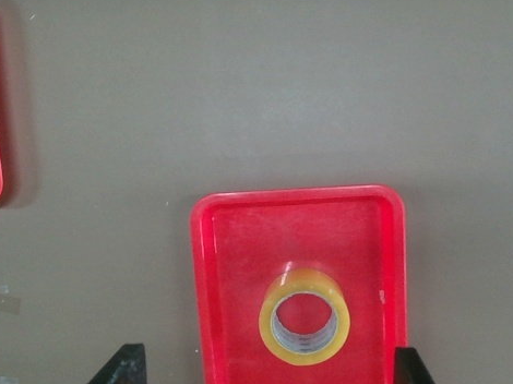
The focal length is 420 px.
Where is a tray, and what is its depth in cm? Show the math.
Position in the image: (224, 267)
Opposite edges: (198, 318), (406, 307)
Size in pixels = √((406 - 198)² + (318 - 307)²) = 208 px
Real size ≈ 27.2 cm
Distance from the camera = focal length × real size / size in pixels = 420 × 27.2 / 208 = 54.9 cm
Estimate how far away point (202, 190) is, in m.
0.549
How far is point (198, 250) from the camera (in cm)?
53.1
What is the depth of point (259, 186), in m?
0.549
